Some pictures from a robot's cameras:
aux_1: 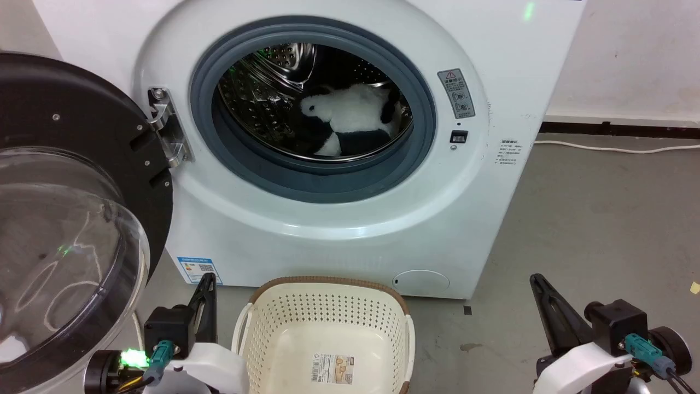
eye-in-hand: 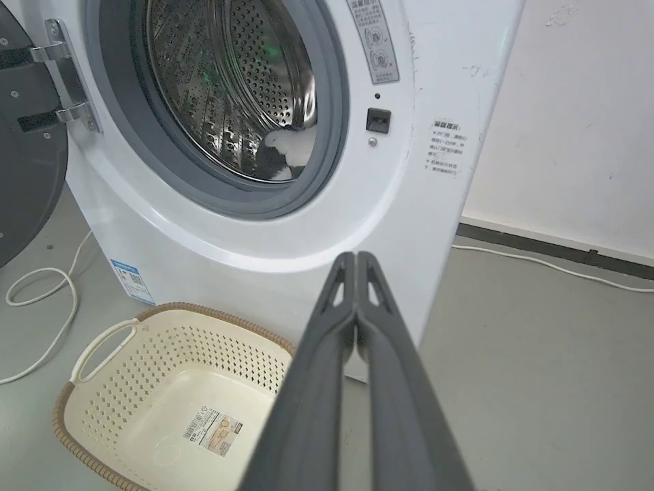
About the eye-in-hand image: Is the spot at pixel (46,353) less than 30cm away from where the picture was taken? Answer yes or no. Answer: No
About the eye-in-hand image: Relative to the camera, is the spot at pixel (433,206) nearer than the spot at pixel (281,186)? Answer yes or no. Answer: Yes
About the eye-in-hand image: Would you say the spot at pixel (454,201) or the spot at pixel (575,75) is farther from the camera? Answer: The spot at pixel (575,75)
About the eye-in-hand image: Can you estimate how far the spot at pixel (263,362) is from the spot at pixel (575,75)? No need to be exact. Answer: 81cm
